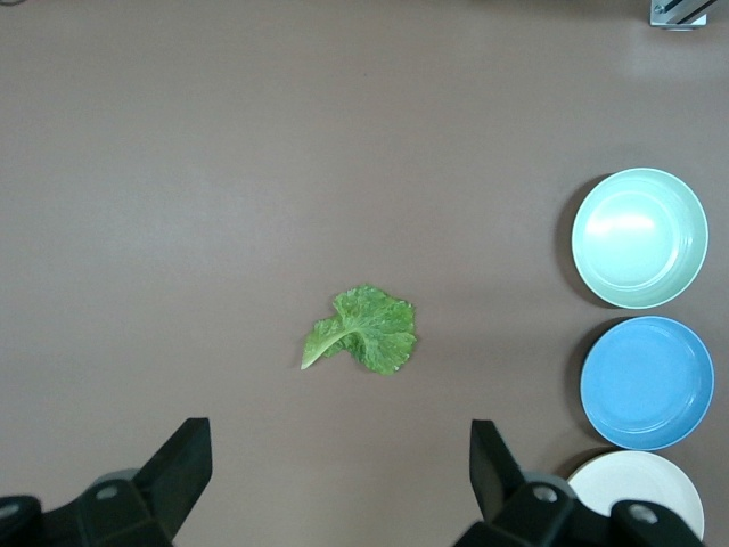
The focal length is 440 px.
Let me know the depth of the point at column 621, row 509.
roughly 3.8 in
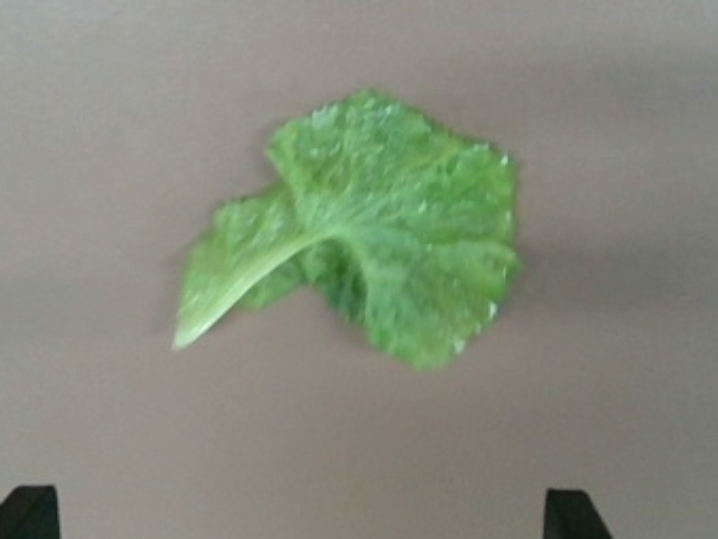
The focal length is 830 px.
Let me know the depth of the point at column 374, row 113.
roughly 14.9 in
